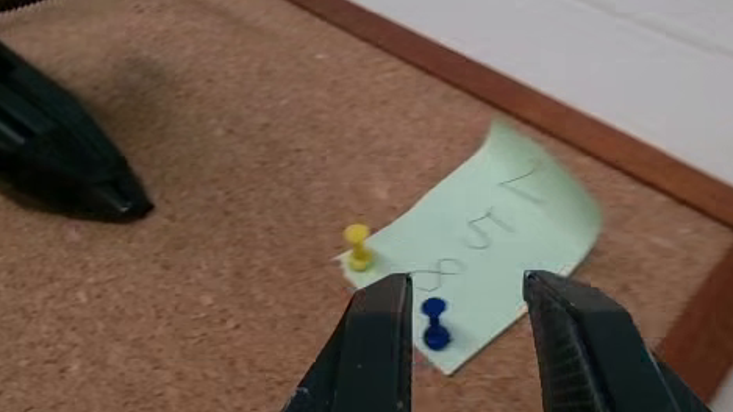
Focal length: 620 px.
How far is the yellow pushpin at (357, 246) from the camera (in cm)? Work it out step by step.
Real span ~ 1.4 cm
Edges: (355, 223), (361, 270)
Span in the image = sqrt((361 - 355)**2 + (270 - 223)**2) = 47 px
Distance from the camera = focal length * real span / span in the image = 620 * 1.4 / 47 = 18.5 cm
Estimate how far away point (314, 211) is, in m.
0.195
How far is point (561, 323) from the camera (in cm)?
8.4
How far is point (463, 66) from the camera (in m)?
0.246
